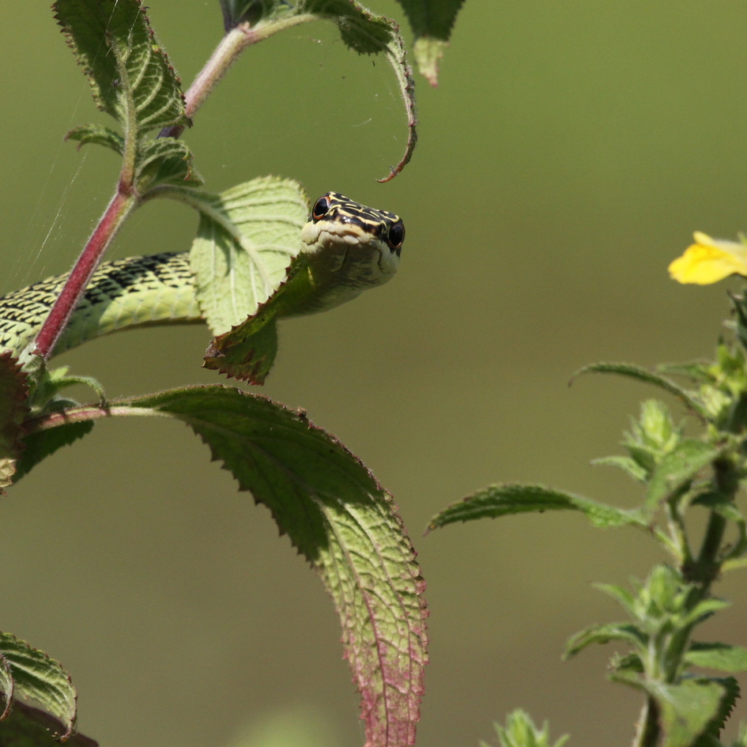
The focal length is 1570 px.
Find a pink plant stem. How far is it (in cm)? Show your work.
Location: (83, 271)
Edges: (38, 354), (130, 186)
Apparent span = sqrt((130 - 38)**2 + (354 - 186)**2) = 192 px
True span ~ 4.9 cm
Distance from the camera = focal length * true span / apparent span = 1570 * 4.9 / 192 = 40.1 cm
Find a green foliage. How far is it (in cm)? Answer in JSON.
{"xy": [113, 42], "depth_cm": 38.9}
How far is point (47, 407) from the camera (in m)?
0.401
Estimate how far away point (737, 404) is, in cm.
31.0
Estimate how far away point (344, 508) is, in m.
0.402
